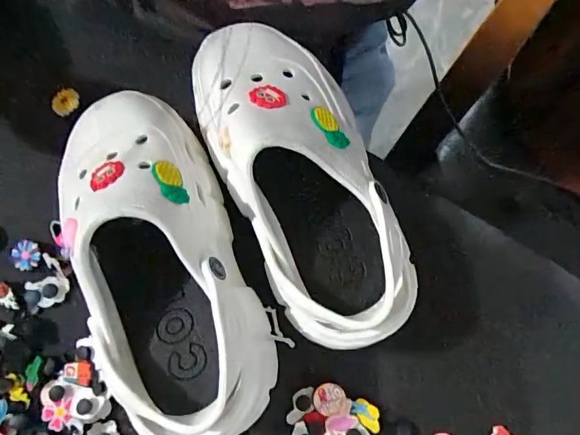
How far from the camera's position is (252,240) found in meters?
0.333

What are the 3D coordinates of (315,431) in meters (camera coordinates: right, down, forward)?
(0.019, 0.163, 0.322)

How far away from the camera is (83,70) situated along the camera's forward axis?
411 millimetres

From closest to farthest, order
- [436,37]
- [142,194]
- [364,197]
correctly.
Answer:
[142,194] < [364,197] < [436,37]

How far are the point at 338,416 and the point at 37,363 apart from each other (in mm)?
237

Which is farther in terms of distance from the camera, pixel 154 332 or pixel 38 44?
pixel 38 44

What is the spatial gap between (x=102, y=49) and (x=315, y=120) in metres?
0.267

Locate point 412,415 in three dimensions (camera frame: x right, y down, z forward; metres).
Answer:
(0.094, 0.153, 0.327)

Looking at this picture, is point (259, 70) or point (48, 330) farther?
point (48, 330)

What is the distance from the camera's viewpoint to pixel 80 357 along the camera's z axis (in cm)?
33.1

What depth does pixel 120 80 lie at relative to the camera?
434mm

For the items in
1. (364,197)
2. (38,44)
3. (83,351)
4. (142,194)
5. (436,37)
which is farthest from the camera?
(436,37)

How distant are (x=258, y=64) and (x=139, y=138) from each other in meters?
0.097

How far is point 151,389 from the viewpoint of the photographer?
0.847 ft

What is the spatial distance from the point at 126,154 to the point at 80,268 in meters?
0.084

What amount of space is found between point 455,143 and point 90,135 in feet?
2.088

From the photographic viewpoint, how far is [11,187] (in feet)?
1.231

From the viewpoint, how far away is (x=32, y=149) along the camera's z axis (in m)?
0.385

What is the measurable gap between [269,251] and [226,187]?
9.4cm

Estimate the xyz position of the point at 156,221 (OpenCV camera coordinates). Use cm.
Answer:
(-7.4, 0.2, 23.5)

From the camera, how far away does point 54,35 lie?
0.391 metres

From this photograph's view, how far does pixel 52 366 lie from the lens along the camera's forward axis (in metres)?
0.332

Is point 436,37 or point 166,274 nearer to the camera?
point 166,274
